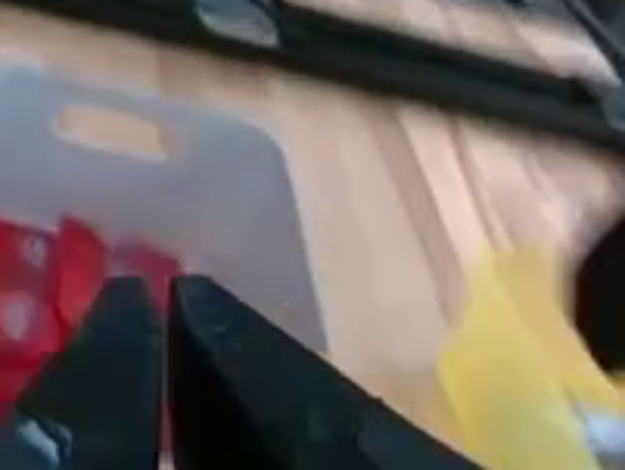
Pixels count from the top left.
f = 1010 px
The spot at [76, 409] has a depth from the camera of 73 mm.
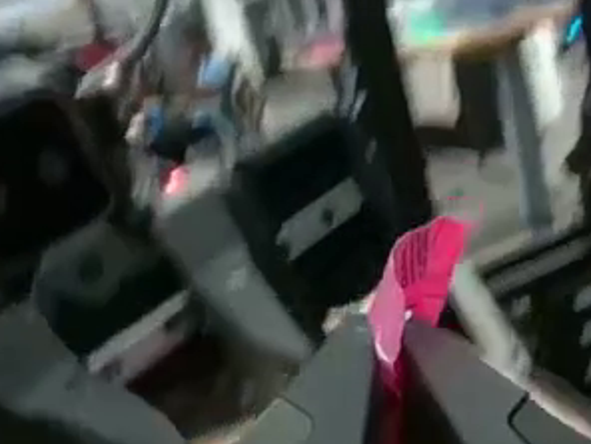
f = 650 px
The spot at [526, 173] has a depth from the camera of 2579 mm.
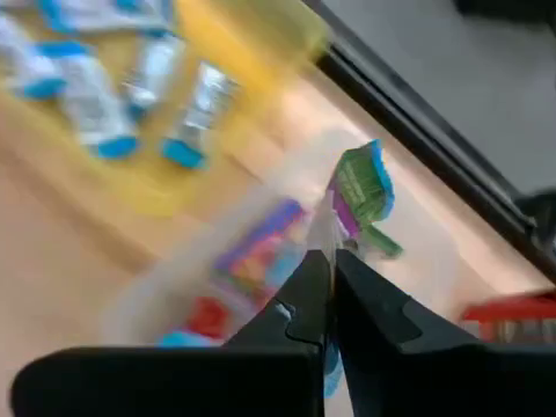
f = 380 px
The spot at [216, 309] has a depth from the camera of 241 mm.
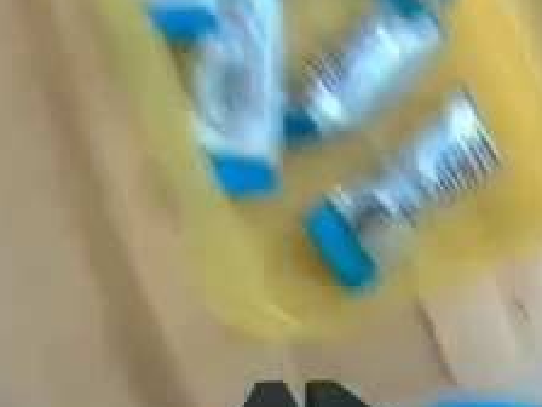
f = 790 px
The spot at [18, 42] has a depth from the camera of 275 mm.
